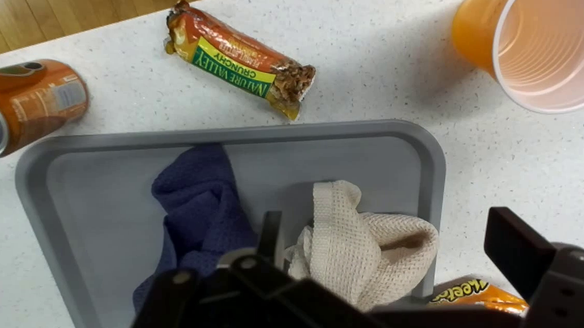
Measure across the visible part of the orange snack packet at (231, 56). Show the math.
True span ≈ 12.4 cm
Edges: (167, 23), (304, 94)
Apparent span = √((304 − 167)² + (94 − 23)²) = 154 px
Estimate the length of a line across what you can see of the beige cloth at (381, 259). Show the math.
True span ≈ 12.0 cm
Edges: (314, 226), (421, 279)
Apparent span = √((421 − 314)² + (279 − 226)²) = 119 px
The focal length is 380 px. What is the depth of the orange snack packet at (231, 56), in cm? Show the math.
Distance = focal length × true span / apparent span = 380 × 12.4 / 154 = 30.6 cm
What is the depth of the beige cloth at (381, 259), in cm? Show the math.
Distance = focal length × true span / apparent span = 380 × 12.0 / 119 = 38.3 cm
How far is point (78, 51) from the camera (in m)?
0.33
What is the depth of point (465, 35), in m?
0.30
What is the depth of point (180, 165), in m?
0.36
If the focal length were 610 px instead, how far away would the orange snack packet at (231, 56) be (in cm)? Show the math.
Distance = focal length × true span / apparent span = 610 × 12.4 / 154 = 49.1 cm
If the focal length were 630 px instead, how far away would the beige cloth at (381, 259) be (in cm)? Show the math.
Distance = focal length × true span / apparent span = 630 × 12.0 / 119 = 63.5 cm
